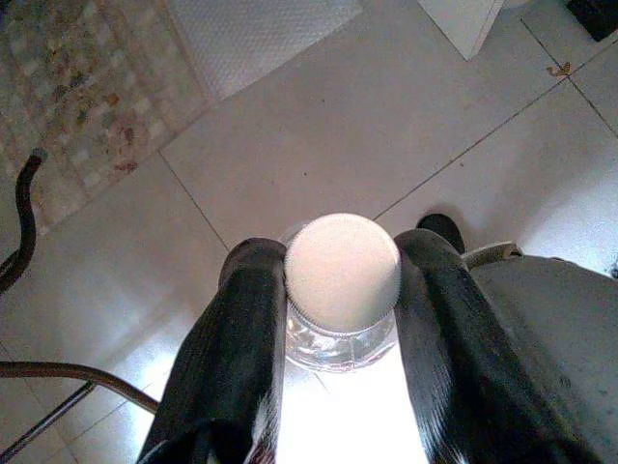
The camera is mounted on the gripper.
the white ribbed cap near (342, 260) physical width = 2.6 cm.
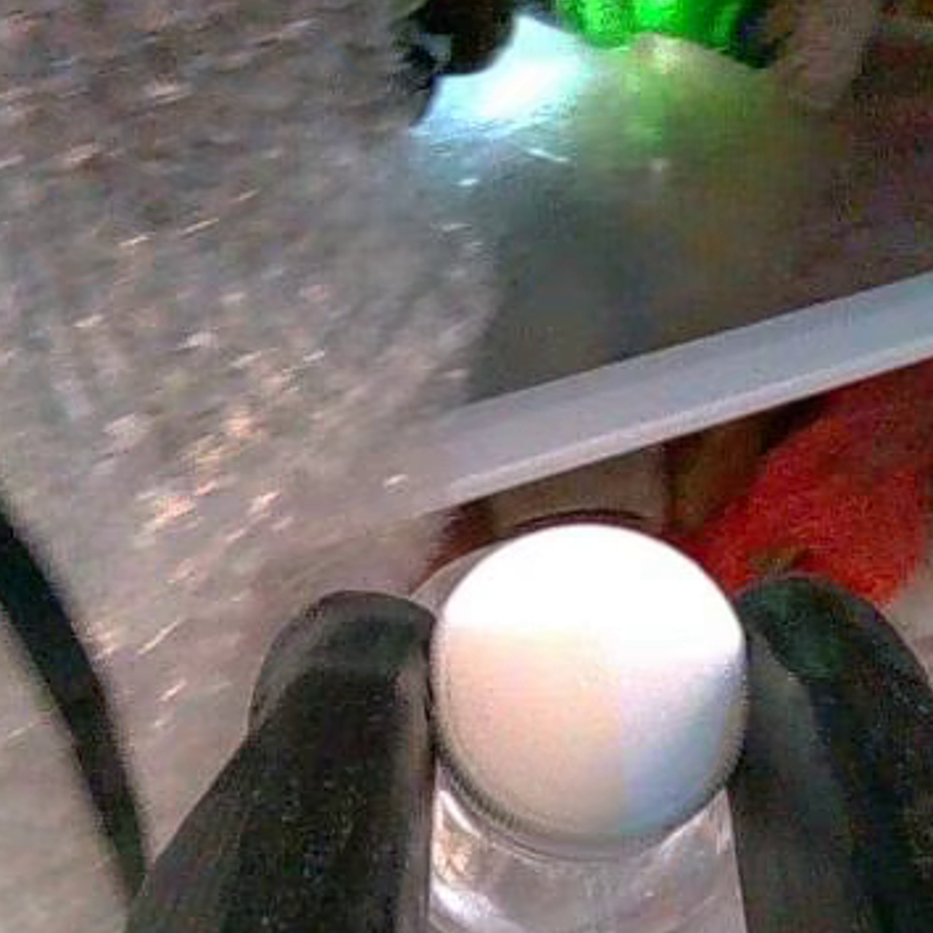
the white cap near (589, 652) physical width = 2.7 cm.
